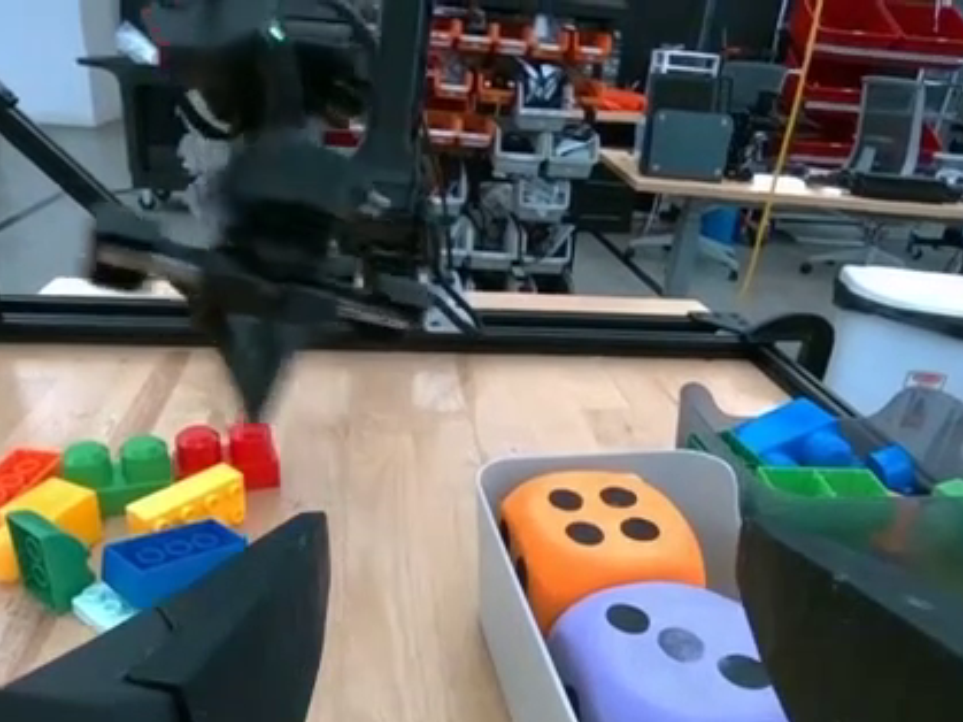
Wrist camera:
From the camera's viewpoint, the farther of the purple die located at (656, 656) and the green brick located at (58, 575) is the green brick.
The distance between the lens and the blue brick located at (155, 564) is 0.36 m.
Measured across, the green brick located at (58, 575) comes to 0.04 m.
